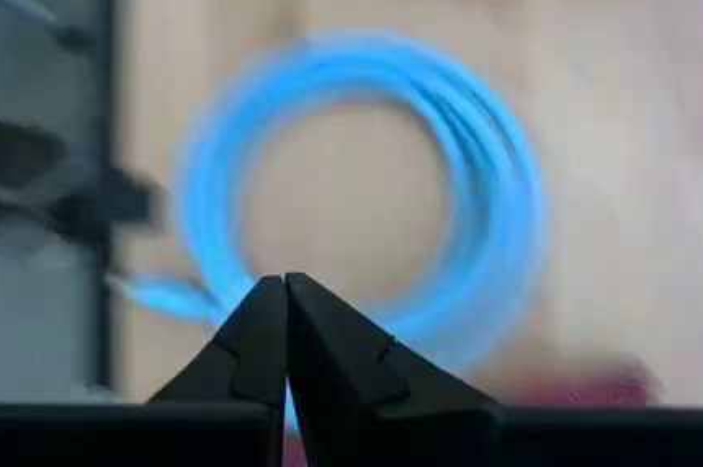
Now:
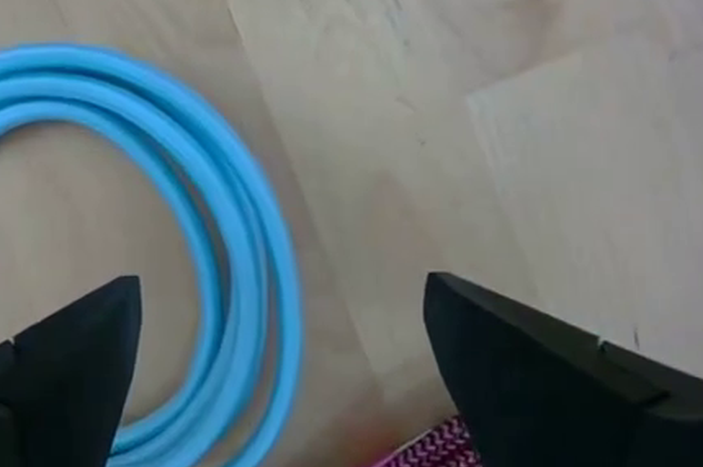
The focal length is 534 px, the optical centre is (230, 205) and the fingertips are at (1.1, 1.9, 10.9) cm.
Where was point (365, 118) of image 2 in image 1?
[608, 160]
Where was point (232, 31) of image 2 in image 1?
[527, 80]
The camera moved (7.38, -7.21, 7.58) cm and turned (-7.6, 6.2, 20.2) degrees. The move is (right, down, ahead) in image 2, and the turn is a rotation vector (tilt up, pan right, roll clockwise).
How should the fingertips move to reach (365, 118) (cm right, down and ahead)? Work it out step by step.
Match in image 1: (608, 160)
Lens distortion: small
Corrected for the turn = (608, 160) rotated by (7.6, -6.2, -20.2) degrees = (491, -21)
Shift in y = -21 − 118 = -139 px
Pixels from centre = -21 − 205 = -226 px
Depth = (focal length × move down − pixels from centre × move ahead) ÷ shift = (534 × (-7.21) − (-226) × 7.58) ÷ (-139) = (-3850.14 − (-1713.08)) ÷ (-139) = -2137.06 ÷ (-139) = 15.4 cm
Right of the camera = (x − centre x) × depth ÷ focal length = (365 − 230) × 15.4 ÷ 534 = 3.9 cm
Down from the camera = (y − centre y) × depth ÷ focal length = (118 − 205) × 15.4 ÷ 534 = -2.5 cm
From the fingertips = (right, down, depth) − fingertips = (3.9, -2.5, 15.4) − (1.1, 1.9, 10.9) = (2.8, -4.4, 4.5) cm
Between the fingers? no
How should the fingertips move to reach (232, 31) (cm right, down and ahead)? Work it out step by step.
Match in image 1: (527, 80)
Lens distortion: small
Corrected for the turn = (527, 80) rotated by (7.6, -6.2, -20.2) degrees = (397, -75)
Shift in x = 397 − 232 = 165 px
Pixels from centre = 397 − 230 = 167 px
Depth = (focal length × move right − pixels from centre × move ahead) ÷ shift = (534 × 7.38 − 167 × 7.58) ÷ 165 = (3940.92 − 1265.86) ÷ 165 = 2675.06 ÷ 165 = 16.2 cm
Right of the camera = (x − centre x) × depth ÷ focal length = (232 − 230) × 16.2 ÷ 534 = 0.1 cm
Down from the camera = (y − centre y) × depth ÷ focal length = (31 − 205) × 16.2 ÷ 534 = -5.3 cm
From the fingertips = (right, down, depth) − fingertips = (0.1, -5.3, 16.2) − (1.1, 1.9, 10.9) = (-1.0, -7.2, 5.3) cm
Between the fingers? no
